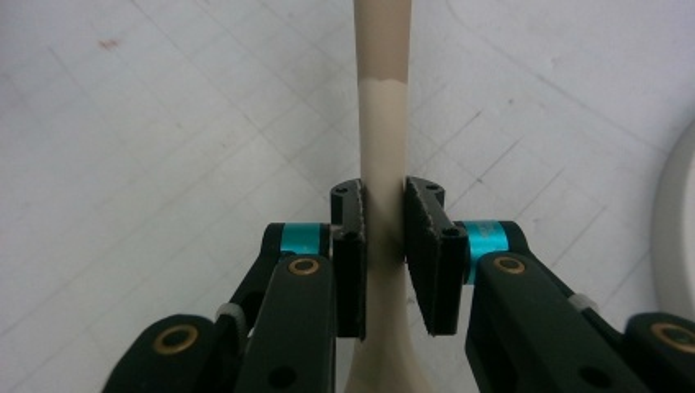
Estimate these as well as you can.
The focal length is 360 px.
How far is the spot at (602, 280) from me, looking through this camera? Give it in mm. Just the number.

121

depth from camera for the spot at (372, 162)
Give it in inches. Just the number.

4

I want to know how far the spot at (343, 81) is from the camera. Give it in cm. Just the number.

16

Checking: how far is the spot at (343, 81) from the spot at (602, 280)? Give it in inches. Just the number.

5

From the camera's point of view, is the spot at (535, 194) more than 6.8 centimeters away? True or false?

true

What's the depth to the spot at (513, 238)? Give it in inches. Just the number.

3

